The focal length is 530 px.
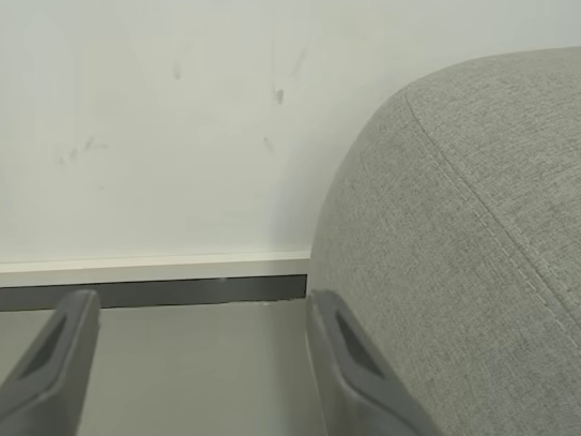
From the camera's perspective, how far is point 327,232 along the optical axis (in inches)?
14.05

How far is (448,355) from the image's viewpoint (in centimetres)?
20.9

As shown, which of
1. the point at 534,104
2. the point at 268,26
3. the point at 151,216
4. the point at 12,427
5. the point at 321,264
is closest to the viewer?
the point at 12,427

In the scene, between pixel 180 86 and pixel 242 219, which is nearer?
pixel 180 86

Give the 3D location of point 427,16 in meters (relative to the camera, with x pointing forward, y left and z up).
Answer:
(0.447, -0.105, 0.156)

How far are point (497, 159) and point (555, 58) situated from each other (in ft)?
0.347

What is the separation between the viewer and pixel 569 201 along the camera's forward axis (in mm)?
210

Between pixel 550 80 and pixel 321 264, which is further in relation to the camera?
pixel 321 264

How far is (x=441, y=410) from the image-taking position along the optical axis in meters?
0.202

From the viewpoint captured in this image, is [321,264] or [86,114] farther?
[86,114]

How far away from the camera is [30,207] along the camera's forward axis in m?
0.487

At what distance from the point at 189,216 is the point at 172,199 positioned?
0.082 feet

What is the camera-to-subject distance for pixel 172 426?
45.9 centimetres

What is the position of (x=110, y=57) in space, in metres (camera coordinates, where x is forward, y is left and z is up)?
(0.428, 0.147, 0.131)

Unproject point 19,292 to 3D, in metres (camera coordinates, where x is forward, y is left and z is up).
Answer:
(0.540, 0.301, -0.080)

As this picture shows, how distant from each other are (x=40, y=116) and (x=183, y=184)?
0.140 meters

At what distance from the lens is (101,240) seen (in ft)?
1.700

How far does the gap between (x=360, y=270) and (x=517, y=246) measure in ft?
0.321

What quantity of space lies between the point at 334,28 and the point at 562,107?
22.8 cm

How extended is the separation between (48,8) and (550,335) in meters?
0.405

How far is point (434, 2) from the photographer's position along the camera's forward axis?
44.3 cm

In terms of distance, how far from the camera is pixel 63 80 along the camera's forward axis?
1.412ft

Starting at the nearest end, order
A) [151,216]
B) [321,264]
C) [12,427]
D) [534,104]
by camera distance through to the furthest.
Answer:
1. [12,427]
2. [534,104]
3. [321,264]
4. [151,216]
